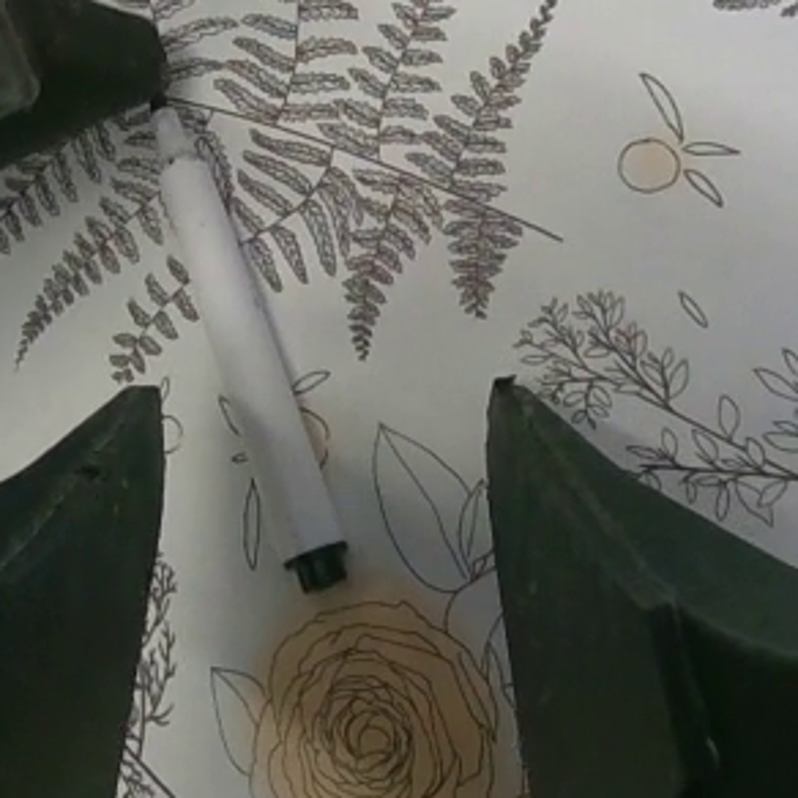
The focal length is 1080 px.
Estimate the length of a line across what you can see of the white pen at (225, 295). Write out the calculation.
True span ≈ 8.5 cm
Opposite edges: (162, 106), (322, 585)
Span in the image = √((322 − 162)² + (585 − 106)²) = 505 px
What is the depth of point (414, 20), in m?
0.173
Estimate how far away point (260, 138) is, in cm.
18.1
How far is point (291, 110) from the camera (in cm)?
17.9
